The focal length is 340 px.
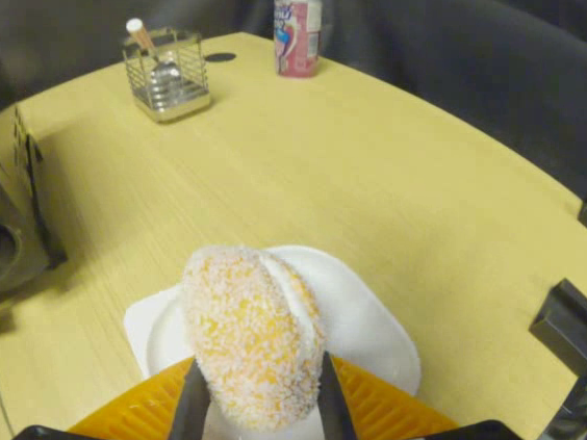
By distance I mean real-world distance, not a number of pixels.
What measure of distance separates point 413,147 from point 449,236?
132mm

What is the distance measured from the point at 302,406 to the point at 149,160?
0.888 feet

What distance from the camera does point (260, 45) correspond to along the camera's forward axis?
576 millimetres

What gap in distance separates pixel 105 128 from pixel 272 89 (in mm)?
216

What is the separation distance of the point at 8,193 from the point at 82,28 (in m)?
0.525

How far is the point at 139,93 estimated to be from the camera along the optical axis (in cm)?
35.0

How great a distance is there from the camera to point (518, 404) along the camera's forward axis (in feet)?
0.500

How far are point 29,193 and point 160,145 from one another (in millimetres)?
148

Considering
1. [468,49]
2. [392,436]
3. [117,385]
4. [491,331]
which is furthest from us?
[468,49]

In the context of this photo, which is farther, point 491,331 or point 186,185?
point 186,185

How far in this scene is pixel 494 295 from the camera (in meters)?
0.215

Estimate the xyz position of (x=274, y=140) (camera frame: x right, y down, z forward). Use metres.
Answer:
(-0.018, -0.089, 0.326)

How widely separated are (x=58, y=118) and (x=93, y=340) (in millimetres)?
374

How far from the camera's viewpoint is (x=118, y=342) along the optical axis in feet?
0.555

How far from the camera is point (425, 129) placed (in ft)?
1.204

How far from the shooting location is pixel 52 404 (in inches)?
5.14

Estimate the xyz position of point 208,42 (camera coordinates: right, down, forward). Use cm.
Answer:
(-16.5, -42.0, 59.3)

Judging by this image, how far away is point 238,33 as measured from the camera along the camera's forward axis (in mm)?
646

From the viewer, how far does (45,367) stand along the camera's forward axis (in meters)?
0.146

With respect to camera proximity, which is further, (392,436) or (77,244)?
(77,244)

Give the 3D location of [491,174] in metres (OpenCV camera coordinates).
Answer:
(0.214, -0.057, 0.321)

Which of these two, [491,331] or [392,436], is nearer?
[392,436]

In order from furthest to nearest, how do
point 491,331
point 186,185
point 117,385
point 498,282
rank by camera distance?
point 186,185, point 498,282, point 491,331, point 117,385
